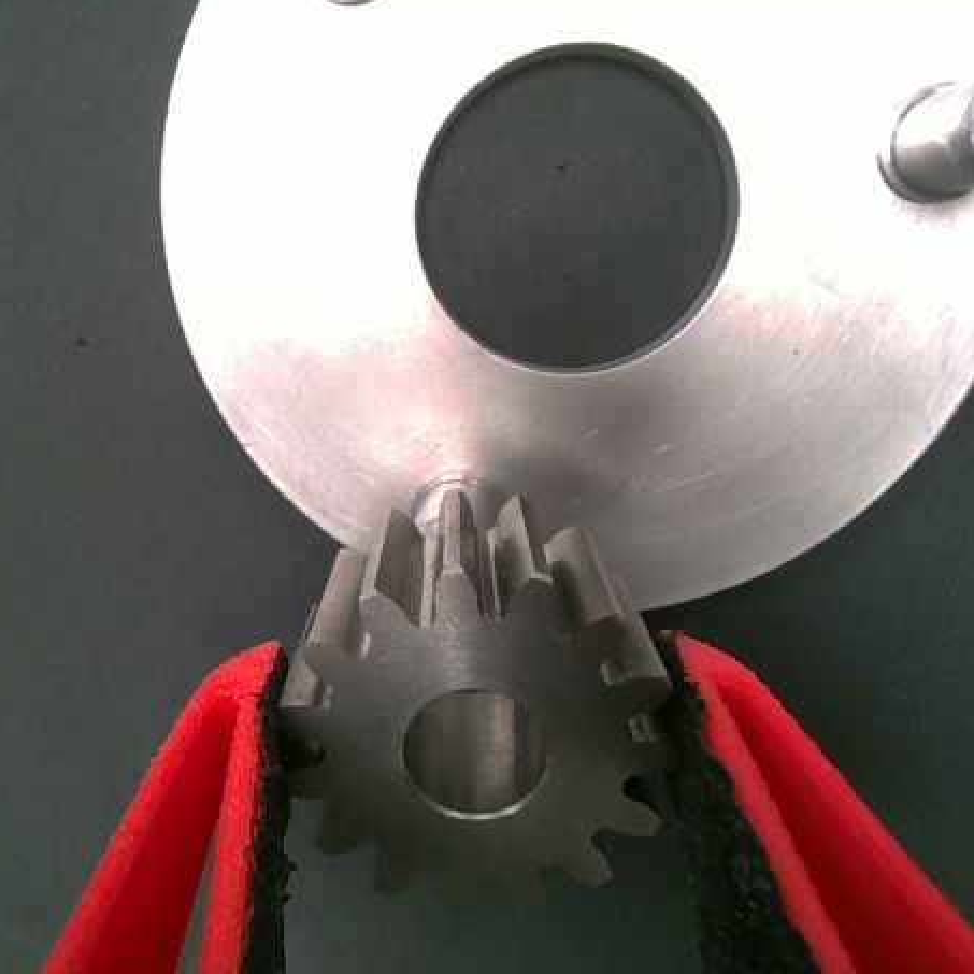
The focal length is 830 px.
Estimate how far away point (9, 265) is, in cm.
15.2
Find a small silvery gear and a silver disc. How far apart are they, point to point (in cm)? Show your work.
Small silvery gear: pixel (474, 684), depth ≈ 8.3 cm
Silver disc: pixel (714, 452), depth ≈ 13.7 cm
Offset in the image plane ≈ 5.1 cm
Depth offset = 13.7 − 8.3 = 5.4 cm
Distance = √(offset in the image plane² + depth offset²) = √(5.1² + 5.4²) = 7.4 cm
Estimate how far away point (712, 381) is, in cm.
13.4
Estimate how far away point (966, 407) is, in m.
0.137
